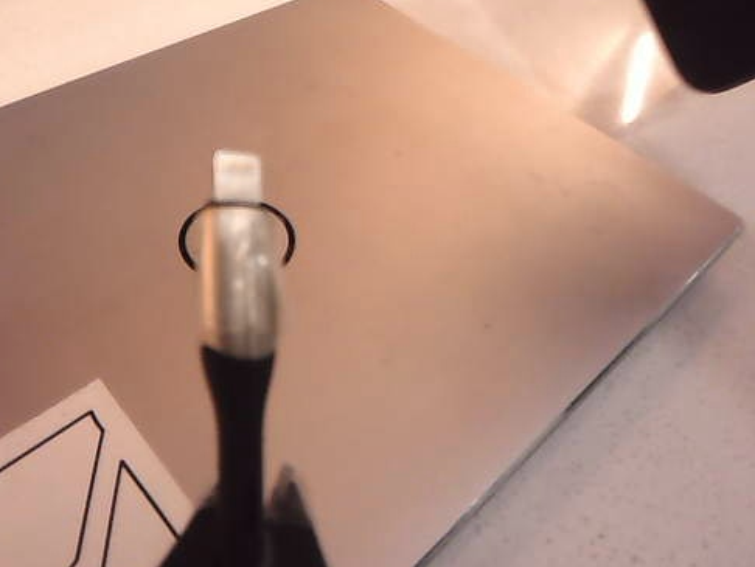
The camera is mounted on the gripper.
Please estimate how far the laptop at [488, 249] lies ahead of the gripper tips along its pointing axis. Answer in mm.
151
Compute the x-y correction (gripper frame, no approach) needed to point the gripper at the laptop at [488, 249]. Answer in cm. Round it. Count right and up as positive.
[+7, -6]
